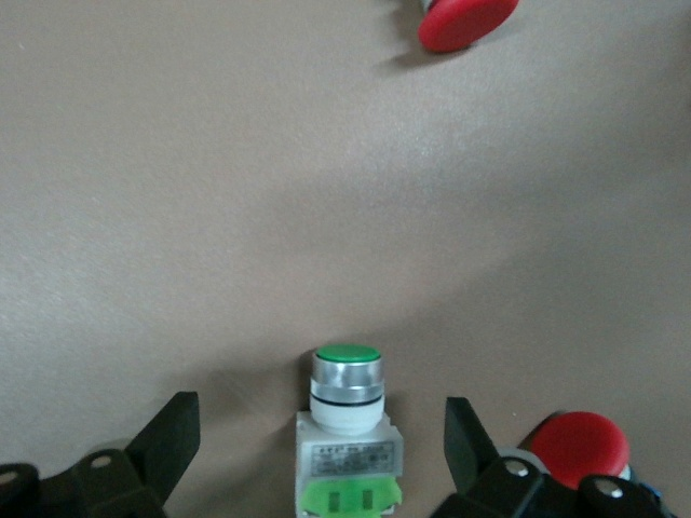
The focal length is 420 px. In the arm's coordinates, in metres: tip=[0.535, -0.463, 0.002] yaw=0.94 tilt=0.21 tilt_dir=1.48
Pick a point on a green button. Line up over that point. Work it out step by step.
Green button: pixel (348, 432)
Going straight down, the gripper lands at: (322, 421)
Error right in the image ≈ 0.007 m
Error up in the image ≈ 0.003 m
Image right, in the arm's axes = (cos(yaw), sin(yaw)) = (cos(0.94), sin(0.94)) = (0.590, 0.808)
Image up, in the arm's axes = (-sin(yaw), cos(yaw)) = (-0.808, 0.590)
Move = error right × image right + error up × image up = 0.007 × (0.590, 0.808) + 0.003 × (-0.808, 0.590) = (0.002, 0.007) m
Goal = tip + move = (0.535, -0.463) + (0.002, 0.007) = (0.537, -0.456) m
Distance to move = √(0.002² + 0.007²) = 0.007 m
Lined up to begin with (within 0.02 m)? 0.007 < 0.02, so yes
